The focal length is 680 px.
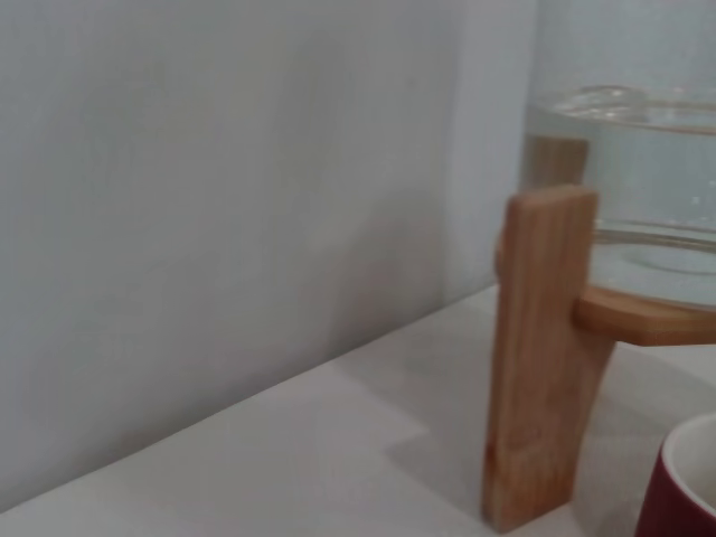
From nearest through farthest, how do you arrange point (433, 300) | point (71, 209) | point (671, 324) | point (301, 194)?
point (671, 324), point (71, 209), point (301, 194), point (433, 300)

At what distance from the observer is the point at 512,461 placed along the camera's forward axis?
26.8 cm

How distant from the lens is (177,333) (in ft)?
1.132

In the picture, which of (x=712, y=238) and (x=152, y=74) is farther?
(x=152, y=74)

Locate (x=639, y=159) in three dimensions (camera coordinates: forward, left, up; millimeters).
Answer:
(247, -103, 40)

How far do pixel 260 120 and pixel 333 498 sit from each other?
0.185m

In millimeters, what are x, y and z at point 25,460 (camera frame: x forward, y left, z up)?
(307, 145, -84)

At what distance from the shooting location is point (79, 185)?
0.289 m

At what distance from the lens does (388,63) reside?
0.394 metres

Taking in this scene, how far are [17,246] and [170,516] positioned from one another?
0.129 metres

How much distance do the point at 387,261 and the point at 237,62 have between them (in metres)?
0.167

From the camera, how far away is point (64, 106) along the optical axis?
0.276m

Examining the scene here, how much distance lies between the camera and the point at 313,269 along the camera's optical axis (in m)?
0.398

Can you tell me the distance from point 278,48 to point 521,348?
0.192 meters

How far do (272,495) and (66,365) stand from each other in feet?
0.357

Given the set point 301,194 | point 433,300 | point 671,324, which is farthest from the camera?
point 433,300

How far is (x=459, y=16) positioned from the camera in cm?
42.3

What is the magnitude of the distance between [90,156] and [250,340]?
137 millimetres

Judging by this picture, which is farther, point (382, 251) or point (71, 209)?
point (382, 251)

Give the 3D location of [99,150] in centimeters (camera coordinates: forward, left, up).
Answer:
(29.1, 10.6, 5.1)

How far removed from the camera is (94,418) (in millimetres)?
326

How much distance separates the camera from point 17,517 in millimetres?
289

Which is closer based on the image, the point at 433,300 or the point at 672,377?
the point at 672,377
